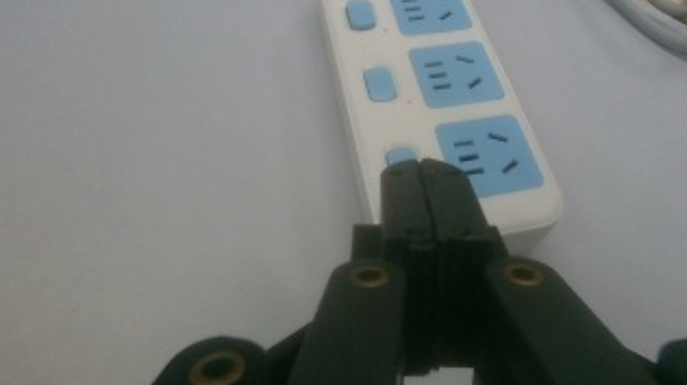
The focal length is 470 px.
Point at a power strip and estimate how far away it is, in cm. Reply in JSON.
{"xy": [427, 96], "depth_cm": 19.5}
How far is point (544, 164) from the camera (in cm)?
18.3
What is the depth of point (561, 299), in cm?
6.6
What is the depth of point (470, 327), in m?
0.080
